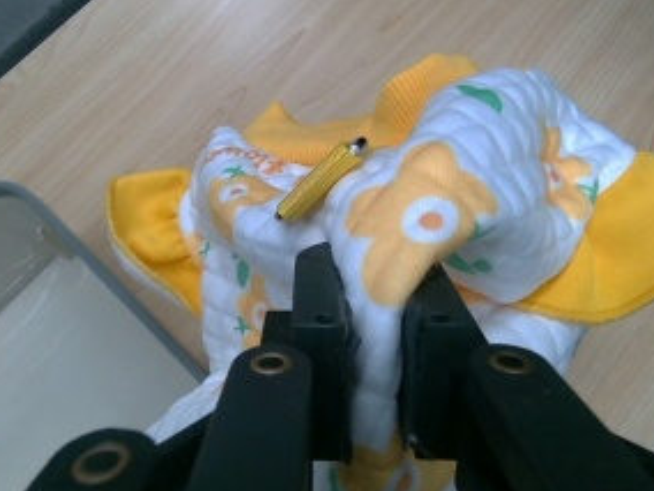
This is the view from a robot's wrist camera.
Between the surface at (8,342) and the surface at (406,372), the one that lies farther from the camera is the surface at (8,342).
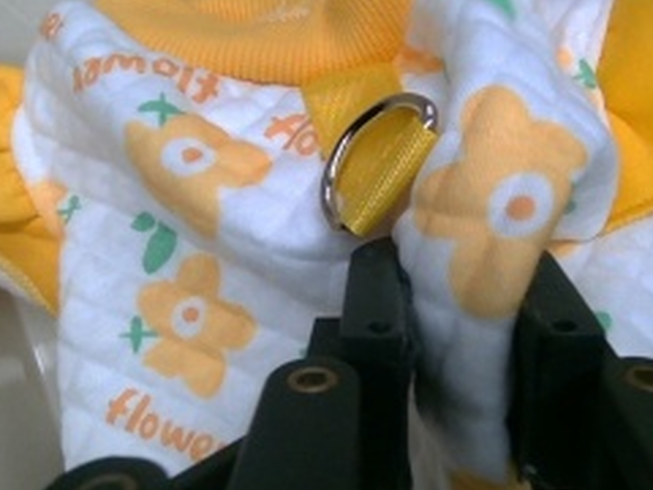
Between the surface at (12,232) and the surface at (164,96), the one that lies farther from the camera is the surface at (12,232).
